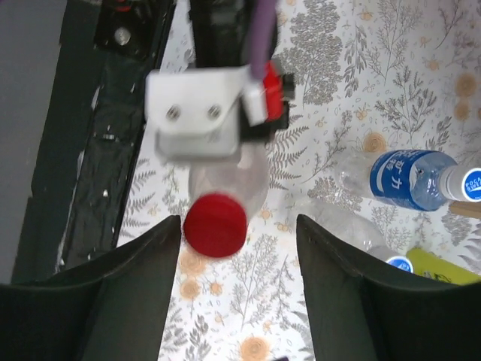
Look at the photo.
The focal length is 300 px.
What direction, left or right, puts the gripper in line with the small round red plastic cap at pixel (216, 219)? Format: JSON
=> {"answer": "left"}
